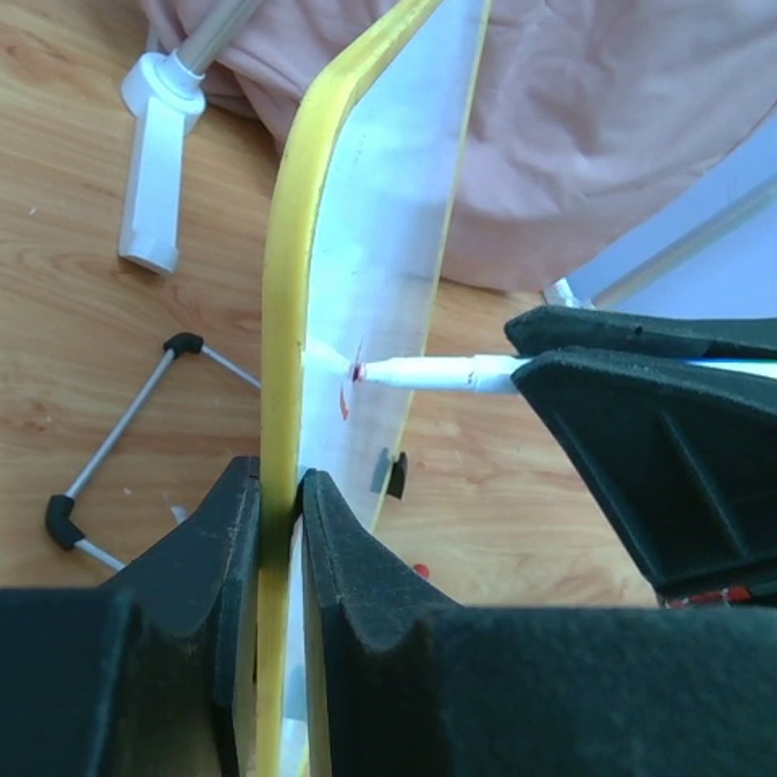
<question>Advance the TCP 79 mm along its approach direction: would it remain short of the marker?
1. Yes 2. No</question>
<answer>2</answer>
<question>In the photo, does the marker appear to the left of the hand?
1. No 2. Yes</question>
<answer>1</answer>
